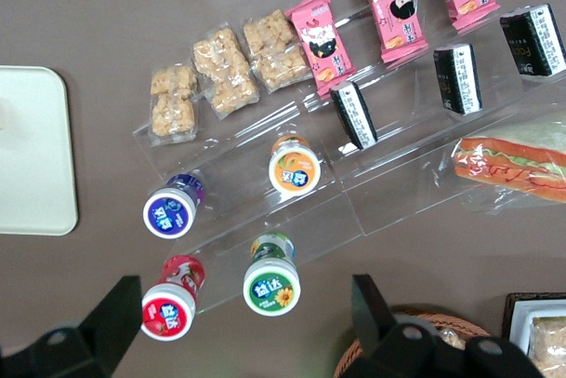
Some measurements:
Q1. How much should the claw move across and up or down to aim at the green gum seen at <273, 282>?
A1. Move 0.4 inches right and 3.6 inches down to align with the green gum seen at <273, 282>.

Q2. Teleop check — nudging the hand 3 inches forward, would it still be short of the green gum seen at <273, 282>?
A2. yes

